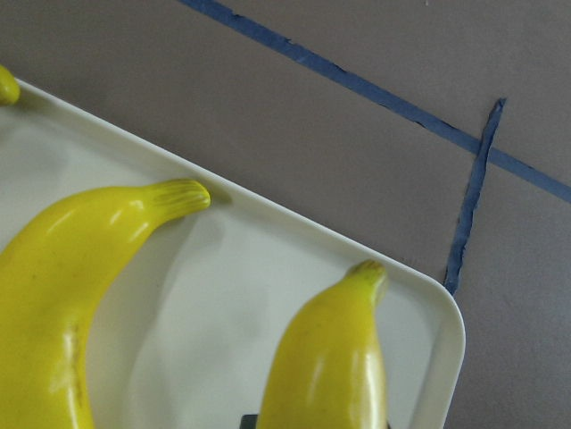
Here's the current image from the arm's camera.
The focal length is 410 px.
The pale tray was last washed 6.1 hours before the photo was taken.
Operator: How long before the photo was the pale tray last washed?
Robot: 6.1 hours
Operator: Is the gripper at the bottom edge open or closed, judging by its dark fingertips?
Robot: Open, fingertips apart
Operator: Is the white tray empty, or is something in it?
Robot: It has bananas in it
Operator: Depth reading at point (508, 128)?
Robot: 10.4 inches
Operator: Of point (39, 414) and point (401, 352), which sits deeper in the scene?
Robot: point (401, 352)
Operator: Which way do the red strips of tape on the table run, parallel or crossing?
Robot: They cross, but the tape is blue
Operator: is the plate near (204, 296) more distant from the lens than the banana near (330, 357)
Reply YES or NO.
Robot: YES
